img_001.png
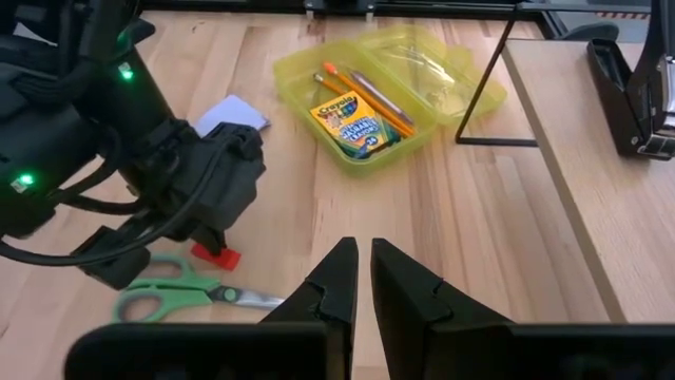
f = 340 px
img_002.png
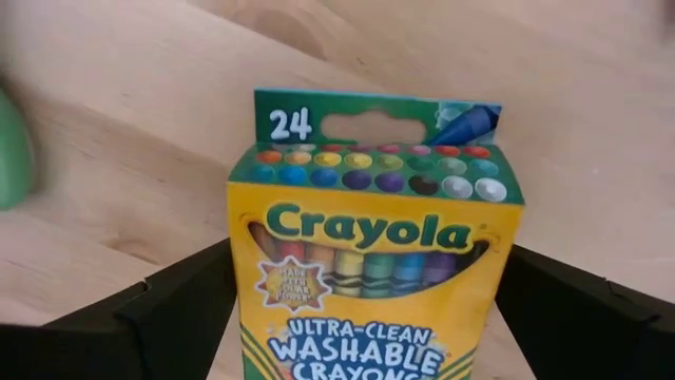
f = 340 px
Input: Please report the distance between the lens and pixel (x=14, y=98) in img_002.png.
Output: 0.103m
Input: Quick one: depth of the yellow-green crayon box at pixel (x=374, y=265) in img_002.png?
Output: 0.091m
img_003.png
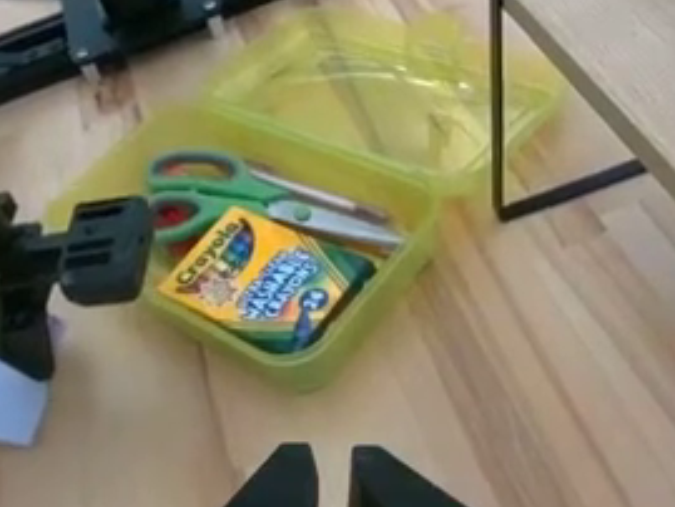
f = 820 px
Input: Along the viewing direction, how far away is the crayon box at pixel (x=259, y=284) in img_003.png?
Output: 0.435m
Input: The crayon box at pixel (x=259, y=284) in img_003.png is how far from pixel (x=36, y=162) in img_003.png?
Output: 0.268m
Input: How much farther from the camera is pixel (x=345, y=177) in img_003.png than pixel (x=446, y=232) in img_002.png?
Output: 0.397m
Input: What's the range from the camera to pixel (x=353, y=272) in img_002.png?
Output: 0.093m
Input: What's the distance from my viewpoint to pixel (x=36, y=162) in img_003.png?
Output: 0.607m
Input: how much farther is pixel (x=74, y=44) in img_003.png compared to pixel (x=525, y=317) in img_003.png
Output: 0.236m
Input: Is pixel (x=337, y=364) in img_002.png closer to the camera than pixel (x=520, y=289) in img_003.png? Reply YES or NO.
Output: YES
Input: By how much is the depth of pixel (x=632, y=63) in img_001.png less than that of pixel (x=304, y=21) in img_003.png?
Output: 0.339m
